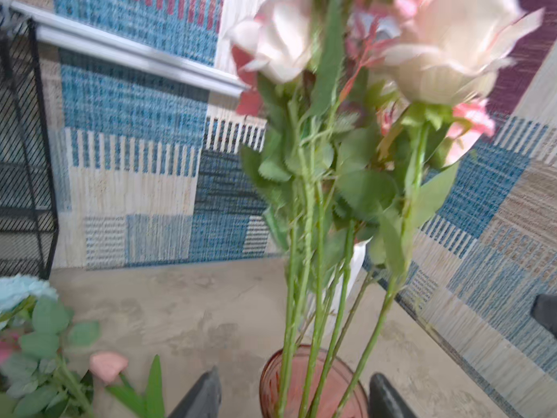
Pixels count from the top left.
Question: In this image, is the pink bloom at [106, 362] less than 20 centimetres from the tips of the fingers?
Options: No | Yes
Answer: No

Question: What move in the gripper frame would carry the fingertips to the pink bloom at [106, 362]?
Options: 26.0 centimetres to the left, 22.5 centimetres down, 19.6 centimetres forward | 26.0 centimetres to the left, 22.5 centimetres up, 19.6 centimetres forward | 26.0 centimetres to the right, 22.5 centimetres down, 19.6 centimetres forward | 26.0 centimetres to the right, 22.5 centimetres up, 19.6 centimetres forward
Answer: 26.0 centimetres to the left, 22.5 centimetres down, 19.6 centimetres forward

